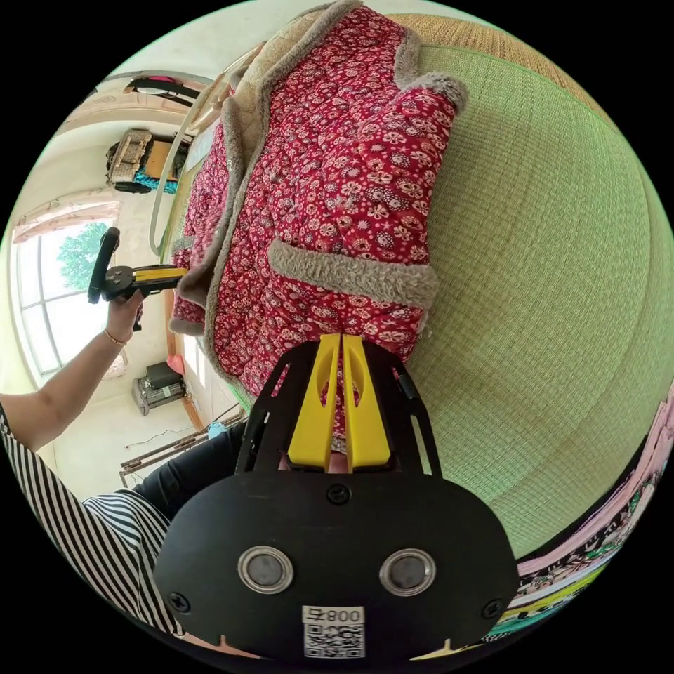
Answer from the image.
How far from the camera would you say the point at 211,495 is?
4.0 centimetres.
How far from the camera would you say the point at 330,514 is?
4.0 centimetres.
How far from the camera would you say the point at 373,520 is?
3.8 centimetres.
How far from the camera would you say the point at 316,457 is?
5.9 centimetres.
How far from the camera would you say the point at 294,483 is?
4.7 centimetres.
How far from the camera would you say the point at 269,498 is?
4.2 centimetres.
Checking: how far is the point at 294,483 from the point at 269,498?
0.8 centimetres.
The point at 234,510 — depth?
3.8 centimetres.
